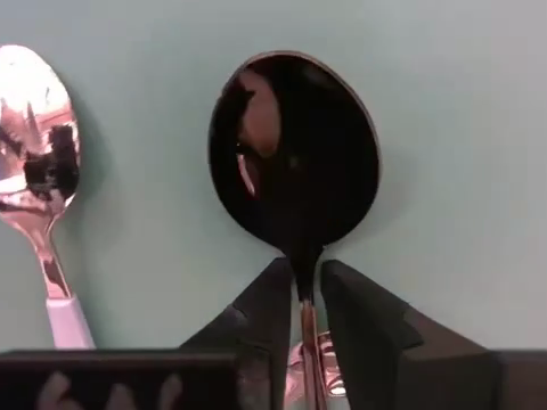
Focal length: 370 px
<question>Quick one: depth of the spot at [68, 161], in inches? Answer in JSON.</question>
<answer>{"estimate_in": 3.8}</answer>
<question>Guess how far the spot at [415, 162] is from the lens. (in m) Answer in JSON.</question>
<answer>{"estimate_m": 0.084}</answer>
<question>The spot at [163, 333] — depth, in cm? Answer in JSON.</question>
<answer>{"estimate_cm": 11.1}</answer>
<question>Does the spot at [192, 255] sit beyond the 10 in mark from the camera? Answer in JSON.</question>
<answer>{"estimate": false}</answer>
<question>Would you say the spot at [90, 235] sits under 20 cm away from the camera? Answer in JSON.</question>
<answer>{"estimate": true}</answer>
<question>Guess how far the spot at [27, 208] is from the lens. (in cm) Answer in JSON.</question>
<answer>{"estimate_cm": 9.7}</answer>
